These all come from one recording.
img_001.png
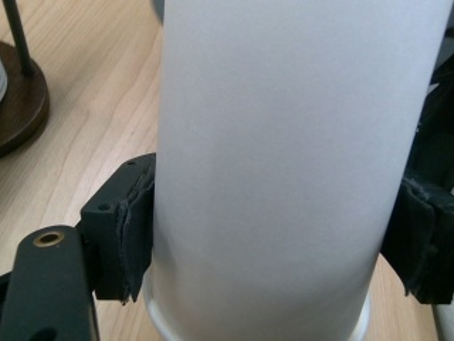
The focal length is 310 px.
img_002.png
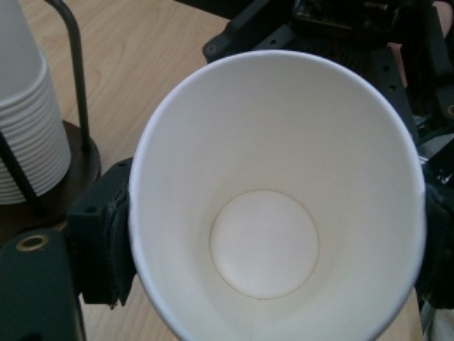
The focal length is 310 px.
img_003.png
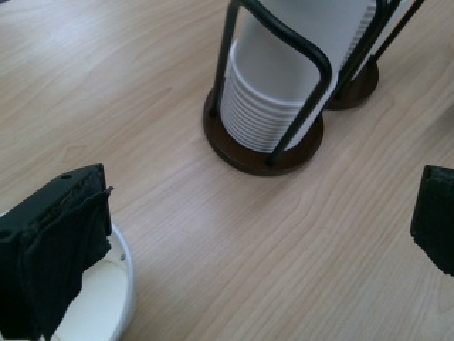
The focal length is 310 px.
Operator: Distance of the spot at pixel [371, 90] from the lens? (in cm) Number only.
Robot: 30.1
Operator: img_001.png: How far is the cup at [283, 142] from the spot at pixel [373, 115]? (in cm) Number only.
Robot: 1.8
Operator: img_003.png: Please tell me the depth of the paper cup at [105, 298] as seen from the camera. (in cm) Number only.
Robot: 20.2
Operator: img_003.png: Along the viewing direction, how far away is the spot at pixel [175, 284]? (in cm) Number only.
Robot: 21.2
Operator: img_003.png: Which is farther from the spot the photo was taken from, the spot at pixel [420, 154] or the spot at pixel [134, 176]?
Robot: spot at pixel [420, 154]
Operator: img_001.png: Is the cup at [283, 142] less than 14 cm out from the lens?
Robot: Yes.
